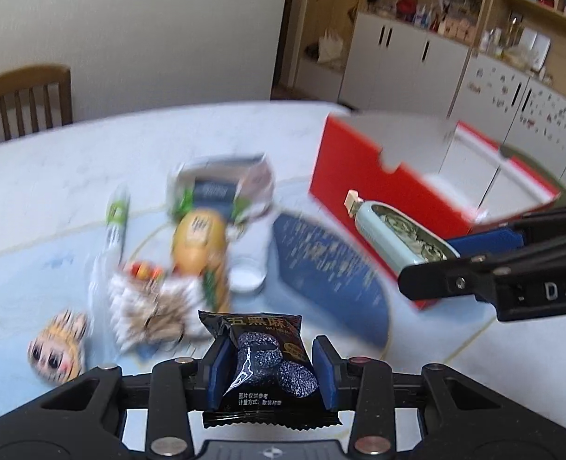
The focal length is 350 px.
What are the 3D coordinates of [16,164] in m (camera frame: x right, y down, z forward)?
(-0.394, -0.109, 0.400)

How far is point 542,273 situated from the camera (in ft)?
0.29

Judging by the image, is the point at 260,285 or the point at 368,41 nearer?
the point at 260,285

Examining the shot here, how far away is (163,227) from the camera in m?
0.34

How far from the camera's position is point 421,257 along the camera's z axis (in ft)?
0.58

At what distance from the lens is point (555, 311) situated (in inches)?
3.33

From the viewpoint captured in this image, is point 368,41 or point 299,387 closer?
point 299,387

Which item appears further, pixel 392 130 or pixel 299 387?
pixel 392 130

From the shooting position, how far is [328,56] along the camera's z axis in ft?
9.03

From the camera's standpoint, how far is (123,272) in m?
0.24

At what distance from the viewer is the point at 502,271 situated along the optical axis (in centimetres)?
10.3

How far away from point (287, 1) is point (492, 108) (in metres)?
2.08

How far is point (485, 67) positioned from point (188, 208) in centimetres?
203.3

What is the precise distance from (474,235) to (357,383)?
14.2 cm

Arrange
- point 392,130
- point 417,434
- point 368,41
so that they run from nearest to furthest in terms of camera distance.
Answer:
1. point 417,434
2. point 392,130
3. point 368,41

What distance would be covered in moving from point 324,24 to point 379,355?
3.13 metres

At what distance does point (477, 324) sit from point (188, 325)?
27.7cm

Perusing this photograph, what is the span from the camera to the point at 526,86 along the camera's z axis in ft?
4.72

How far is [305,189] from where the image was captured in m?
0.44

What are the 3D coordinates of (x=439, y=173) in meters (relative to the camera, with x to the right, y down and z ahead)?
(0.268, -0.102, 0.552)

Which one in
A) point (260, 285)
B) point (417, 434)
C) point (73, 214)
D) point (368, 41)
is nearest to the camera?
point (417, 434)

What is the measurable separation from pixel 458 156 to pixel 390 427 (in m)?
0.54

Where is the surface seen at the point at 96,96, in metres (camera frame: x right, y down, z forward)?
(-0.642, -0.484, 1.029)
